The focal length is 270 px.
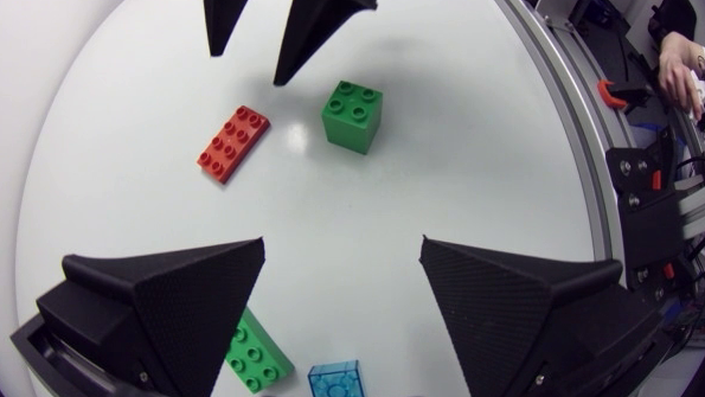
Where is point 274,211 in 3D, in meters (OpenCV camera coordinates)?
(-0.056, 0.010, 0.188)

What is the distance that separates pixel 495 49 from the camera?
226 mm

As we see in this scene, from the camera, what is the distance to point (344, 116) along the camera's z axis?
0.165 meters

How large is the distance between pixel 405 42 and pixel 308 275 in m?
0.228

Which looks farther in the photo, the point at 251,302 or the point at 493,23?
the point at 493,23

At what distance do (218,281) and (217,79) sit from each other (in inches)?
9.15

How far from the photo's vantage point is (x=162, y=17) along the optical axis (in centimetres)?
28.5

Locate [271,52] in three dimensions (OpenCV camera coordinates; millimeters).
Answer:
(-80, -145, 233)

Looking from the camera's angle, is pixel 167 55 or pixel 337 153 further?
pixel 167 55

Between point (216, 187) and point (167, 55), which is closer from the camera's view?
point (216, 187)

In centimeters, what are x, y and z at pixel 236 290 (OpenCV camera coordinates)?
(-3.9, 3.2, 8.2)

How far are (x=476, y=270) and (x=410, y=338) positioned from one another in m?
0.114

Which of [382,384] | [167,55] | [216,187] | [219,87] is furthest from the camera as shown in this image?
[167,55]

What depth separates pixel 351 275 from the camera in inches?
6.83

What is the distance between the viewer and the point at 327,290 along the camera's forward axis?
17.1 cm

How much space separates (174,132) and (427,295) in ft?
0.846

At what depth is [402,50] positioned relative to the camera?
0.742 feet

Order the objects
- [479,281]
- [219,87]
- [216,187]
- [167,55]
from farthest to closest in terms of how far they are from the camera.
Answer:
[167,55], [219,87], [216,187], [479,281]

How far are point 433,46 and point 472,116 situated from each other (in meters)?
0.087

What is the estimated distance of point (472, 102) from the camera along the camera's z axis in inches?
8.15

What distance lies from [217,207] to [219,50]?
0.409 feet

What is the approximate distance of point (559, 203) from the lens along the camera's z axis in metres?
0.179

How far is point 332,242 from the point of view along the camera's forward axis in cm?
18.0
